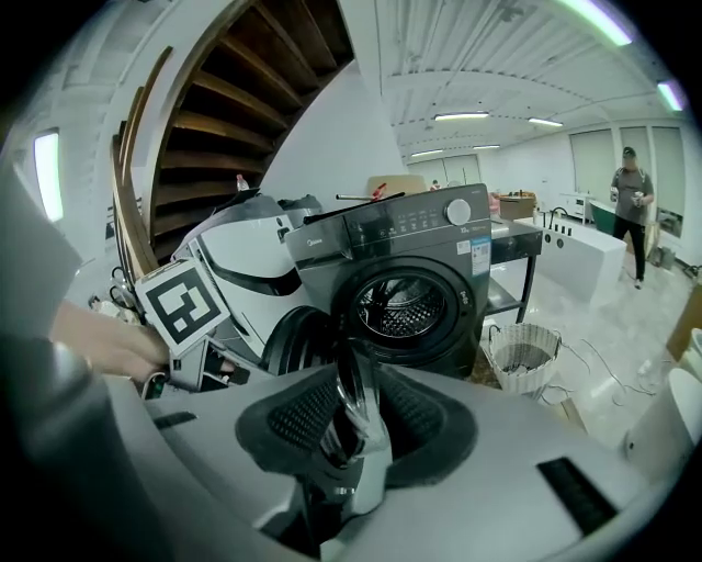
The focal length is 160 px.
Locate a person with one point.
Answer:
[631, 210]

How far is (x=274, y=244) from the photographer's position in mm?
853

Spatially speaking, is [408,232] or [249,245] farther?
[249,245]

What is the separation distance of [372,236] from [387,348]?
53.5 cm

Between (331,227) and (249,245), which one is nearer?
(331,227)

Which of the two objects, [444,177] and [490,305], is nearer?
[490,305]

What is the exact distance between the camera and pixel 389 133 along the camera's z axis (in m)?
1.592

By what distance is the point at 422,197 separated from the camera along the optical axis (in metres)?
0.374

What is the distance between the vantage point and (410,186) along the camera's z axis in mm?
1653

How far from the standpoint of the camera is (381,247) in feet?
1.484

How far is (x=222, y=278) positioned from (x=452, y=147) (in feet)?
20.753

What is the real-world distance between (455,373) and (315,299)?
2.413ft

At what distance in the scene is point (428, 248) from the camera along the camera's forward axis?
0.429 m

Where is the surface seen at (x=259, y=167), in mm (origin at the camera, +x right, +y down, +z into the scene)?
(-1156, -1418, 1646)

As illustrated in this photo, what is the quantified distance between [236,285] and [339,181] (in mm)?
1625

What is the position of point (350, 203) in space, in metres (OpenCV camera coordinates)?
(-0.035, -0.928, 1.846)

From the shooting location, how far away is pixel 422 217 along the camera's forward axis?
0.396 meters

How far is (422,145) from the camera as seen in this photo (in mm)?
3893
